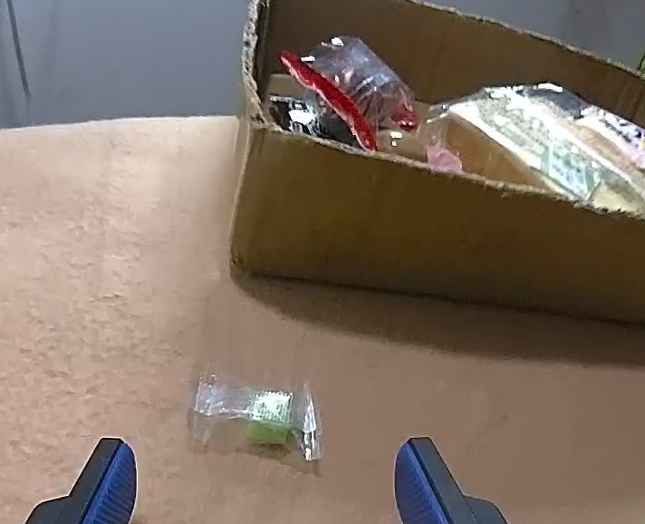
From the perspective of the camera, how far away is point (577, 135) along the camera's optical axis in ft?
0.821

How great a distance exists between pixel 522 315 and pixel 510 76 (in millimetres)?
168

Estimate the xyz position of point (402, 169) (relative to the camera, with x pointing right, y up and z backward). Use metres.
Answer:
(0.023, 0.026, -0.157)

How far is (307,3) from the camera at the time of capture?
0.915ft

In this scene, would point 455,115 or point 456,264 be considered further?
point 455,115

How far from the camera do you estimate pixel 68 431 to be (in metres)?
0.141

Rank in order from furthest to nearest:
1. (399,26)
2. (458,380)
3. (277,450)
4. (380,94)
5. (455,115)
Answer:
(399,26), (455,115), (380,94), (458,380), (277,450)

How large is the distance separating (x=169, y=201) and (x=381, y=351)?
103mm

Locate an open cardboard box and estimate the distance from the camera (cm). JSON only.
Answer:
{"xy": [458, 238], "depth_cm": 17.9}

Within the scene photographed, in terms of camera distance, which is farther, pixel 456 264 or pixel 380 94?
pixel 380 94

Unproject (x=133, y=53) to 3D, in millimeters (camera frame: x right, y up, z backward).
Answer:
(-222, 257, -615)

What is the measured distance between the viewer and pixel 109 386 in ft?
0.506

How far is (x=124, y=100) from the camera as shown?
0.653 m

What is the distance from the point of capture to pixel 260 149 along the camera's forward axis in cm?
16.1

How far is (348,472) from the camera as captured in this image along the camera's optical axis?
0.500 ft

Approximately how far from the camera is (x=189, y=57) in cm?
64.2

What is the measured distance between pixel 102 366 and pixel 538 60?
29.3 cm

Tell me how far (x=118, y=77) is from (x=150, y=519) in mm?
616
